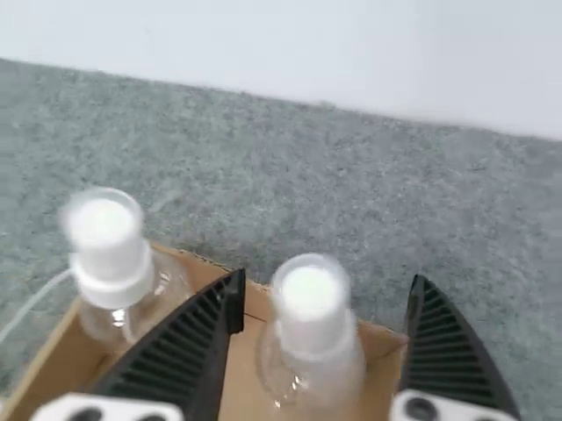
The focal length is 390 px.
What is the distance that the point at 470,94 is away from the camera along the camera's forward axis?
0.42 metres

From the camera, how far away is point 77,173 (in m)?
0.39

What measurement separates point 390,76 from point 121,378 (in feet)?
1.34

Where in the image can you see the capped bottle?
(309, 303)

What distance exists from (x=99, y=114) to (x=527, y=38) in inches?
17.00

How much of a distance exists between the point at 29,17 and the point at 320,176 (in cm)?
35.7

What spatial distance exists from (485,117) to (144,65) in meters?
0.39

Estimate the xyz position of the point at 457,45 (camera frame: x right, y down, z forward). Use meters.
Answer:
(0.162, -0.159, 0.380)

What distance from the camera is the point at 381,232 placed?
36.9 cm

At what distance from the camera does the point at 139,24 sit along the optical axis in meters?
0.41

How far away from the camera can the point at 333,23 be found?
0.38 meters

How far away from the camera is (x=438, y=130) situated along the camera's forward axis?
1.440ft

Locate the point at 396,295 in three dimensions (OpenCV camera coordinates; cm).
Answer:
(9.2, 7.2, 33.9)

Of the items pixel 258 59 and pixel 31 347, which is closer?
pixel 31 347

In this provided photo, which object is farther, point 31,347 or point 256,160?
point 256,160

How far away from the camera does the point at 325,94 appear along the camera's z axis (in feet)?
1.49

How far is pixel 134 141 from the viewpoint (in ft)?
1.35
